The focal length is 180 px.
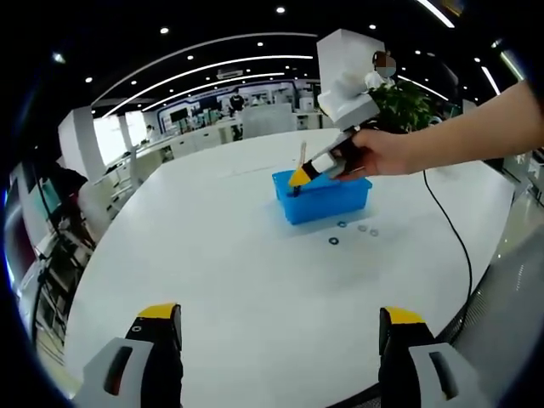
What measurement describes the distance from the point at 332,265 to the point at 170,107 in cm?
601.4

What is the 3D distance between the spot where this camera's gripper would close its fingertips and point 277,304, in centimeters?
9.4

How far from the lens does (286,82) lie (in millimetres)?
4031

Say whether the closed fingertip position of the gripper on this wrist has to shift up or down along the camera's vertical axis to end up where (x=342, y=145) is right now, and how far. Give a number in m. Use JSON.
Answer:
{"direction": "up", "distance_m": 0.155}

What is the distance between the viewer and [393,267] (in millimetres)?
215

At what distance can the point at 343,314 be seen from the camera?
0.581 feet

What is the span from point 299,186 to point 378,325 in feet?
0.767

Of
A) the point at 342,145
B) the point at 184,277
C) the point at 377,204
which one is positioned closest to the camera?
the point at 342,145

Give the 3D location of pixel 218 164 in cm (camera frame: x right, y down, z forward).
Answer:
(-24.7, -21.9, 65.2)

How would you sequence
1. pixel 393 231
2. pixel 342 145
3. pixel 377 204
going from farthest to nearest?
pixel 377 204 → pixel 393 231 → pixel 342 145

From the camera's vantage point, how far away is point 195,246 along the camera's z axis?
0.293 m

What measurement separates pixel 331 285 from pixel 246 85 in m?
5.472

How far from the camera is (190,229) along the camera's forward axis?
33.6 centimetres

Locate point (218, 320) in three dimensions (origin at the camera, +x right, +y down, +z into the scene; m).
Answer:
(-0.078, 0.122, 0.184)

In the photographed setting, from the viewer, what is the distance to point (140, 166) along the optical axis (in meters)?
2.272

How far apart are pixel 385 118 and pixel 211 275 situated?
0.775 meters

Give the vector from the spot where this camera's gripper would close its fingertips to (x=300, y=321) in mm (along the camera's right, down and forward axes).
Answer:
(17, 55, 63)

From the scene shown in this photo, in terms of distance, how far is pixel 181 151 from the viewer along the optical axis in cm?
215.3

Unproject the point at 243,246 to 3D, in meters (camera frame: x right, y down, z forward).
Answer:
(-0.062, 0.043, 0.284)

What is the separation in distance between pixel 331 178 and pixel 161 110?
607.8 cm

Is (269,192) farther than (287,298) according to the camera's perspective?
Yes

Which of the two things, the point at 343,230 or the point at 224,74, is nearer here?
the point at 343,230

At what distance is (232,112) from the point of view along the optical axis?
4199mm

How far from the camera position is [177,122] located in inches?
145.94

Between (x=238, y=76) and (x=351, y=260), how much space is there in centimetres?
550.3

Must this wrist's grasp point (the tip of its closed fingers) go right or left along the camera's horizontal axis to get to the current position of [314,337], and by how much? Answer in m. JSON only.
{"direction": "right", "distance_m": 0.031}

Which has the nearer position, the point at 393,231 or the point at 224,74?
the point at 393,231
